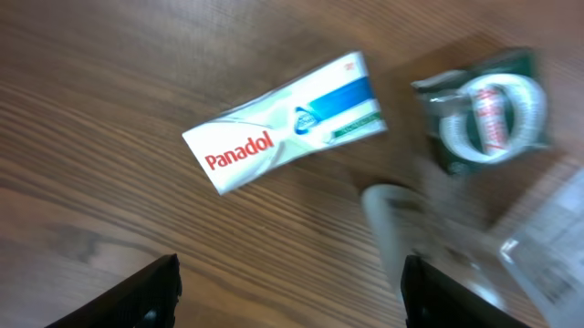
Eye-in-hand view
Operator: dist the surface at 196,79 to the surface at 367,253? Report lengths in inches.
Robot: 7.9in
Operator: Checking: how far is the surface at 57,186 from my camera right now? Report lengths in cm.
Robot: 24.4cm
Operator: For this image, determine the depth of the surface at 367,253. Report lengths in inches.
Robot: 10.3in
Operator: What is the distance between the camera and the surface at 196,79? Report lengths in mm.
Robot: 204mm
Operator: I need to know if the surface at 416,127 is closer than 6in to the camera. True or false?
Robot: false
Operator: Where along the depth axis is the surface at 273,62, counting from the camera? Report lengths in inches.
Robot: 7.8in
